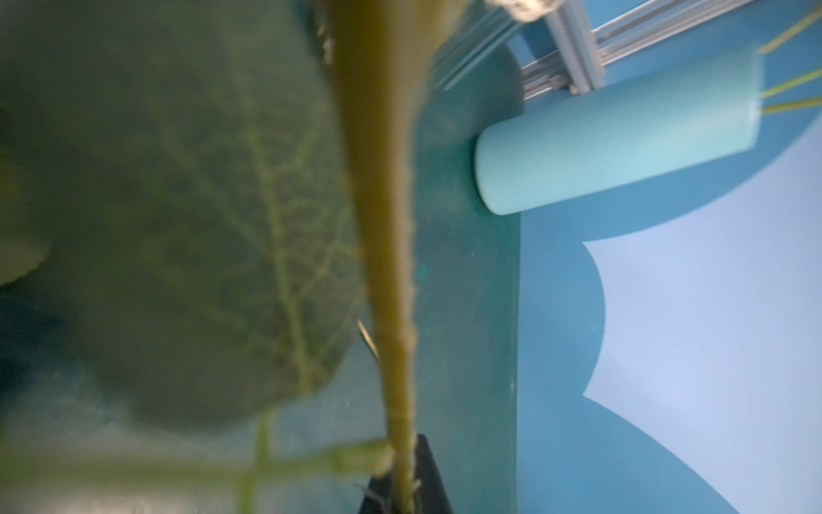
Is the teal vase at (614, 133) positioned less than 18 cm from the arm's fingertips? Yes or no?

no

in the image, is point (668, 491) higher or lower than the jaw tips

lower

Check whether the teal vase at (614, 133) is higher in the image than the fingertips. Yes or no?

yes

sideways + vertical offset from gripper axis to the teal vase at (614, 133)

right: 16.6 cm and up: 8.0 cm

